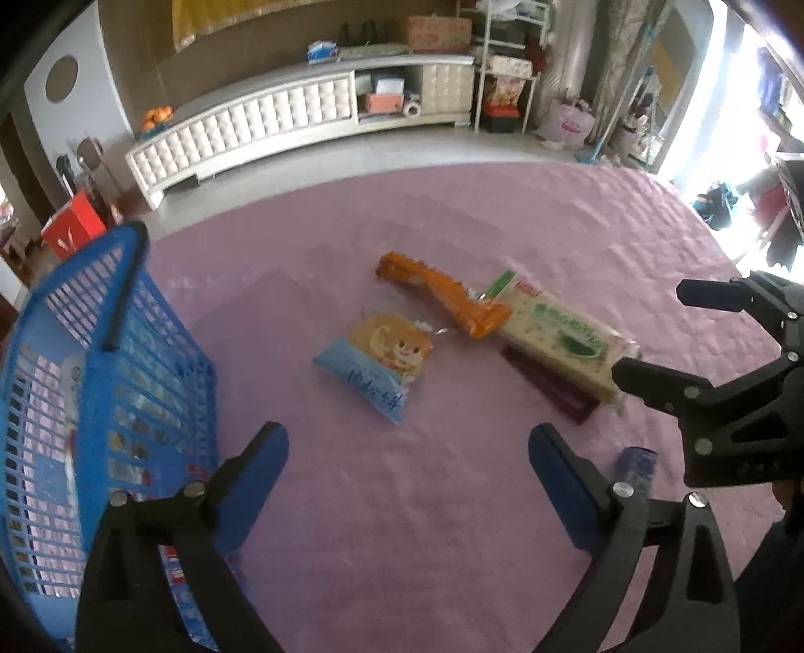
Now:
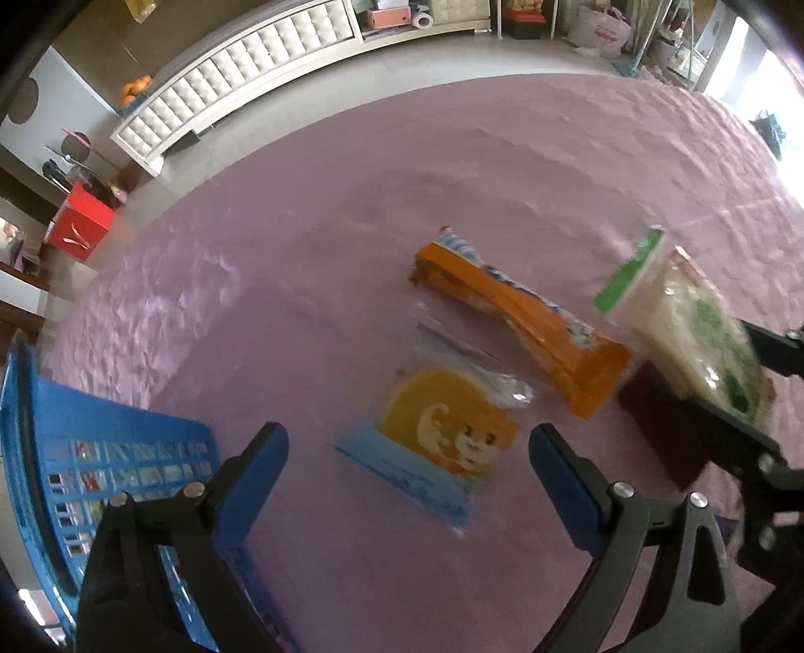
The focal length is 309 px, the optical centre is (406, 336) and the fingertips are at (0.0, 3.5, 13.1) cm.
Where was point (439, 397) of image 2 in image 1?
[384, 324]
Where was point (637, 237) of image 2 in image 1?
[529, 261]
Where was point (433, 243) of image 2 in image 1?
[392, 251]
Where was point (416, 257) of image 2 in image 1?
[381, 258]
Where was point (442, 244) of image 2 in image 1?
[397, 252]
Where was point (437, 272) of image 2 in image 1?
[393, 266]
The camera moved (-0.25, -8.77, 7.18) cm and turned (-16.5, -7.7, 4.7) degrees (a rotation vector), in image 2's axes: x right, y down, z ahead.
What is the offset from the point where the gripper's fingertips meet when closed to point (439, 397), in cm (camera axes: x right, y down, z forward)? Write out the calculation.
Match in image 1: (384, 324)
Lens distortion: small
Without the rotation = (384, 324) rotated by (16.5, 7.7, -4.7) degrees = (421, 232)
Parallax in y = 232 - 397 = -165 px
Pixels from centre = 232 - 336 = -104 px
Depth = (focal length × move down - pixels from centre × move ahead) / parallax = (309 × (-8.77) - (-104) × 7.18) / (-165) = (-2709.93 - (-746.72)) / (-165) = -1963.21 / (-165) = 11.9 cm
Right of the camera = (x - centre x) × depth / focal length = (439 - 406) × 11.9 / 309 = 1.3 cm
Down from the camera = (y - centre y) × depth / focal length = (397 - 336) × 11.9 / 309 = 2.3 cm
From the fingertips = (right, down, depth) - fingertips = (1.3, 2.3, 11.9) - (0.0, 3.5, 13.1) = (1.3, -1.2, -1.2) cm
Is that point where the fingertips would close? maybe
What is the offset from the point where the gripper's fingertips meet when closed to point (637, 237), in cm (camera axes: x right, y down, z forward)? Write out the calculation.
Match in image 1: (529, 261)
Lens distortion: too large to triangulate
Depth by eye ≈ 13.7 cm
Right of the camera ≈ 13.6 cm
Down from the camera ≈ -5.8 cm
From the fingertips = (right, down, depth) - fingertips = (13.6, -5.8, 13.7) - (0.0, 3.5, 13.1) = (13.6, -9.3, 0.6) cm
Is that point where the fingertips would close? no
